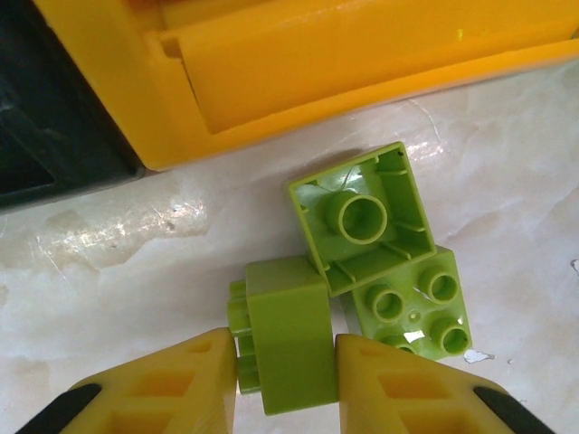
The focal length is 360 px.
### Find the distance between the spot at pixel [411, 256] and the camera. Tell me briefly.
The depth of the spot at pixel [411, 256] is 0.095 m.

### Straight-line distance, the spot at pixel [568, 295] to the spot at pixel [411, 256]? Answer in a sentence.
The estimated distance from the spot at pixel [411, 256] to the spot at pixel [568, 295] is 0.080 m.

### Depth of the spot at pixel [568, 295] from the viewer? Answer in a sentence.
From the lens, the spot at pixel [568, 295] is about 0.129 m away.

